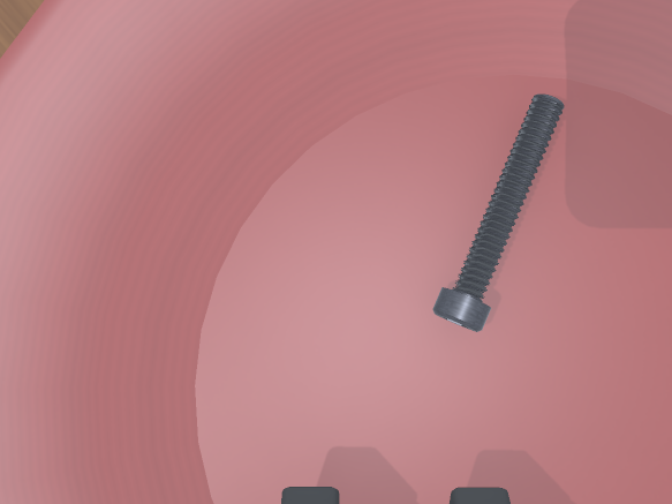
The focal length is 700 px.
### How much is the distance from the plate near (302, 233) to the spot at pixel (496, 443) (centimeters)? Roughly is fine.
5 cm

### How far are the bolt near (500, 217) and the spot at pixel (530, 4) from each other (centimeters)? Roughly is fine.
4 cm

### Depth reading at the plate near (302, 233) (centimeters)? Roughly is fine.
13 cm

### How far are the spot at pixel (557, 223) and the spot at pixel (150, 250) from each other (centimeters)? Roughly is fine.
7 cm

### Depth reading at the bolt near (500, 217) (centimeters)? Roughly is fine.
12 cm

### how far apart the spot at pixel (391, 407) and the spot at pixel (442, 168)
I need it in centimeters. Roughly is fine.
4 cm

